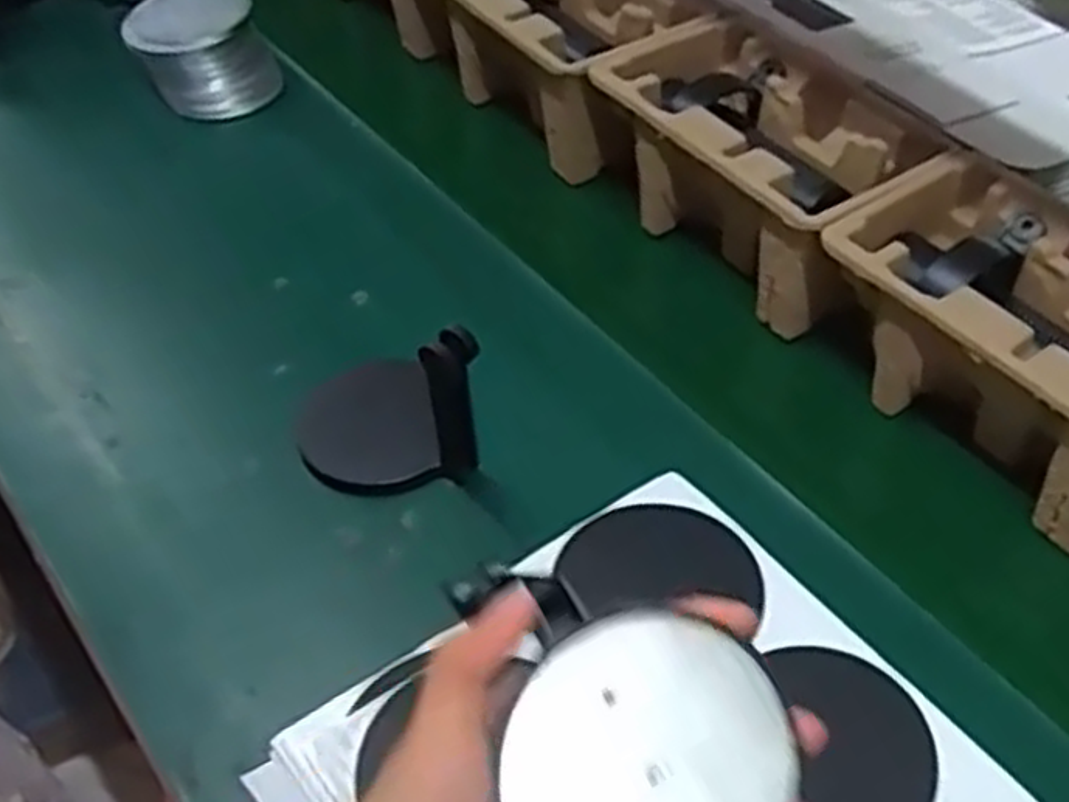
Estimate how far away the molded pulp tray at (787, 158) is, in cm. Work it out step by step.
Opposite edges: (589, 70), (942, 147)
Real span ~ 25.3 cm
Span in pixels = sqrt((942 - 589)**2 + (147 - 70)**2) = 361 px
Focal length ~ 1080 px
Distance from the camera = focal length * real span / span in pixels = 1080 * 25.3 / 361 = 75.7 cm
